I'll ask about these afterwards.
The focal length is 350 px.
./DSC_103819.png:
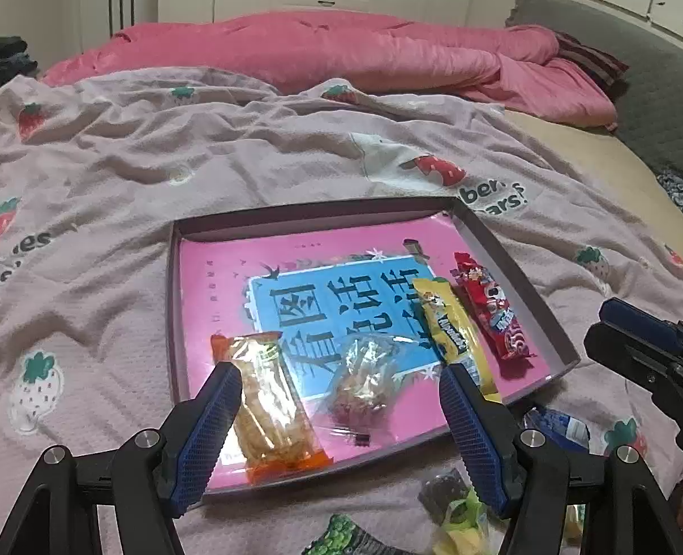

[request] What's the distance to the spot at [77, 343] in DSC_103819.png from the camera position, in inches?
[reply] From where the picture was taken, the spot at [77, 343] in DSC_103819.png is about 8.5 inches away.
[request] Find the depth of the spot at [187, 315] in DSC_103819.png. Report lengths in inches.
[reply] The depth of the spot at [187, 315] in DSC_103819.png is 9.7 inches.
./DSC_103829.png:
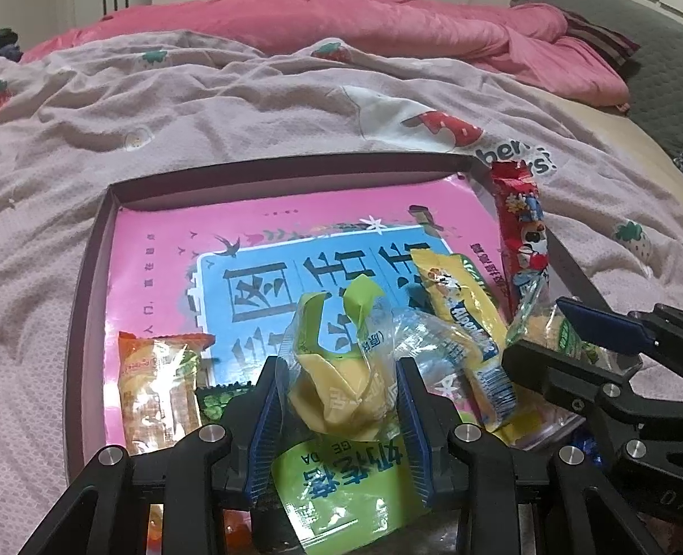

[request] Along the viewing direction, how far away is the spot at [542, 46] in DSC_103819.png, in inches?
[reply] The picture puts the spot at [542, 46] in DSC_103819.png at a depth of 43.2 inches.
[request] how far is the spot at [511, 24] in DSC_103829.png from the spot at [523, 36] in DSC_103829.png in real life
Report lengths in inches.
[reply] The actual distance between the spot at [523, 36] in DSC_103829.png and the spot at [511, 24] in DSC_103829.png is close to 11.0 inches.
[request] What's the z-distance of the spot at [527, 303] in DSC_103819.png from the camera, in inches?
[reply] The scene depth at the spot at [527, 303] in DSC_103819.png is 11.7 inches.
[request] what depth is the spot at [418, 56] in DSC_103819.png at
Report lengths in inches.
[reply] The spot at [418, 56] in DSC_103819.png is at a depth of 27.6 inches.
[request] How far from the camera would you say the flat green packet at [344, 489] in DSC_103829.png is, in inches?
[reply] From where the picture was taken, the flat green packet at [344, 489] in DSC_103829.png is about 4.1 inches away.
